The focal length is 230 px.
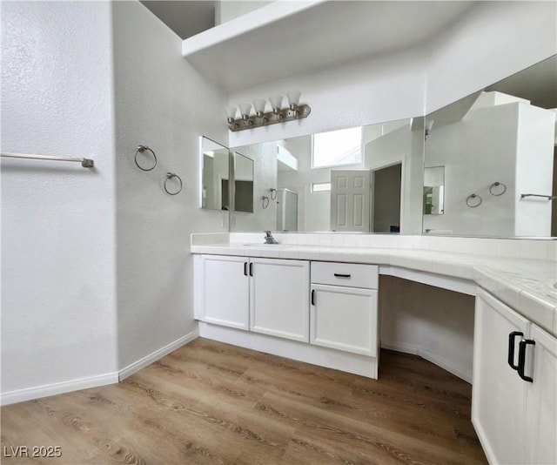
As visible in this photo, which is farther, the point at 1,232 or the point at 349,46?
the point at 349,46

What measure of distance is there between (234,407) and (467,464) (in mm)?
1065

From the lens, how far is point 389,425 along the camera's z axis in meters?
1.13

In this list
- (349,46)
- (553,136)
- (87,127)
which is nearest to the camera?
(553,136)

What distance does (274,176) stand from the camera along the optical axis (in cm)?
227

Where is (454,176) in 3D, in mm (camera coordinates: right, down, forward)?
(1243, -396, 1596)

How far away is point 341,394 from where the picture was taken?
134cm

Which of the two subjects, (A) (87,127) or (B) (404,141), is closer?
(A) (87,127)

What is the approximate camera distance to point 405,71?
1.79m

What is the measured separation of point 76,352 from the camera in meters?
1.37

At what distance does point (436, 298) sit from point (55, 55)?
114 inches

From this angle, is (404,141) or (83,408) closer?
(83,408)

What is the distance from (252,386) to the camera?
1.40 meters

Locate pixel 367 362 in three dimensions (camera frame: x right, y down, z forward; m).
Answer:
(0.59, 0.86, 1.50)

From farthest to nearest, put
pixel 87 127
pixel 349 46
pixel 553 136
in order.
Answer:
pixel 349 46
pixel 87 127
pixel 553 136

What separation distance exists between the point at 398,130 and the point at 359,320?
1.51 meters

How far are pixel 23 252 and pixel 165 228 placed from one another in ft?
2.47

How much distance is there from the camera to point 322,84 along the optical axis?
2.04 m

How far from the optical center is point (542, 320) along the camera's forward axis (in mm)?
526

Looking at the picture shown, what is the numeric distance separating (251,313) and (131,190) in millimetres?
1219

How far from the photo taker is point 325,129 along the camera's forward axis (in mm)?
2068

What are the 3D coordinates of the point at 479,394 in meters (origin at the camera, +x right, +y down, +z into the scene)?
(0.81, 0.65, 0.92)

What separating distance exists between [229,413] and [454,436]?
1100 mm
